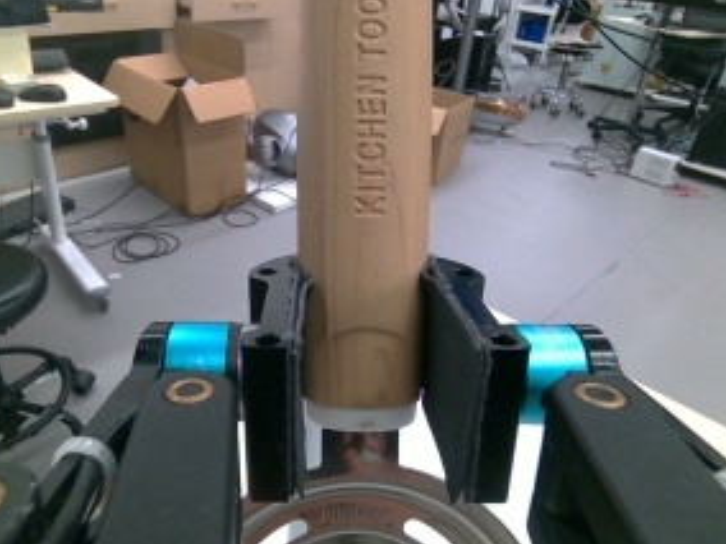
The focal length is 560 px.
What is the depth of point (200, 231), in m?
2.182
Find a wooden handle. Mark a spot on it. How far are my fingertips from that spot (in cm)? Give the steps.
Where the fingertips would meet: at (354, 315), depth ≈ 11.4 cm
Wooden handle: at (364, 103), depth ≈ 9.4 cm
Ahead = object depth − fingertip depth = 9.4 − 11.4 = -2.0 cm
Right of the fingertips ≈ 0.0 cm
Down from the fingertips ≈ -3.7 cm
Distance = √(ahead² + right² + down²) = √((-2.0)² + 0.0² + (-3.7)²) = 4.2 cm
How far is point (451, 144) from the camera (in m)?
2.693
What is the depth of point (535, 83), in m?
4.356
